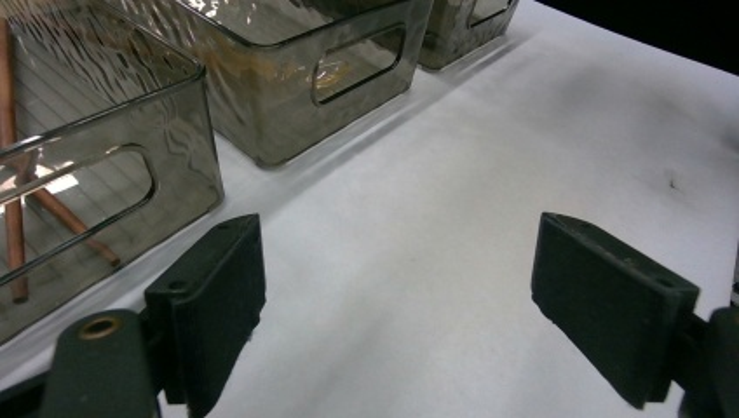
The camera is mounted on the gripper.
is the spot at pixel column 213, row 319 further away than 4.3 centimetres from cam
Yes

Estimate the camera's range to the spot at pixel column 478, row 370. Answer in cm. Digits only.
16.5

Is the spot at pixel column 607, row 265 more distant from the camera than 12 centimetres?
No

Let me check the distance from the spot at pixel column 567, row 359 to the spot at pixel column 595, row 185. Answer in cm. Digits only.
13.9

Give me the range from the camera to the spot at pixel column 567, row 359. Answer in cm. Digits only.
17.4

